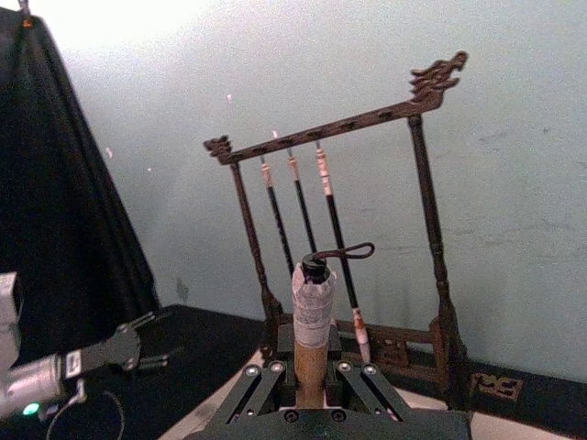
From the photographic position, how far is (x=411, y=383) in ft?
1.529

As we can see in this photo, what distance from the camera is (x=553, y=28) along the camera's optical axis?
1.085 ft

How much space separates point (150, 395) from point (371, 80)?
1.970 ft

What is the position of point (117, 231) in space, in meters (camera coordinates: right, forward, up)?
(-0.497, 1.029, -0.032)

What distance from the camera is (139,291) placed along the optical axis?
1.050 metres

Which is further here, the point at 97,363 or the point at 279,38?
the point at 279,38

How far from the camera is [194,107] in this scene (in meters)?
0.701

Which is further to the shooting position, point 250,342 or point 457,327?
point 250,342

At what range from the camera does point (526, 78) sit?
1.165ft

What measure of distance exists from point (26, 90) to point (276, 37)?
2.645 ft

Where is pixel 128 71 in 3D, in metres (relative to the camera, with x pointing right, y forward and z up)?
(-0.368, 0.811, 0.336)

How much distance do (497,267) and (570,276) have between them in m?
0.069

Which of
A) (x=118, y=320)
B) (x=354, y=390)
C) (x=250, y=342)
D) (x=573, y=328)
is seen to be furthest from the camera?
(x=118, y=320)

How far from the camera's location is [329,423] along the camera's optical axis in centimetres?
9.7

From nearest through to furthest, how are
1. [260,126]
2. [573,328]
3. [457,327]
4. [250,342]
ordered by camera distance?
[457,327], [573,328], [260,126], [250,342]

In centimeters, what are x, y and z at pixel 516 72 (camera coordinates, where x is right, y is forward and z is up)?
(22.6, 35.8, 14.8)

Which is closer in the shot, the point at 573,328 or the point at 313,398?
the point at 313,398

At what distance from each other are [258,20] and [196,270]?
586 mm

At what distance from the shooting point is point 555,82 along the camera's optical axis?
34.2cm

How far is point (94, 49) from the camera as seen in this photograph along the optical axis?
2.874 ft

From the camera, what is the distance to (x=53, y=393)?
1.440ft

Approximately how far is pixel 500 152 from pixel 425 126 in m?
0.088

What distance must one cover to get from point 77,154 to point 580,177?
109.2 centimetres
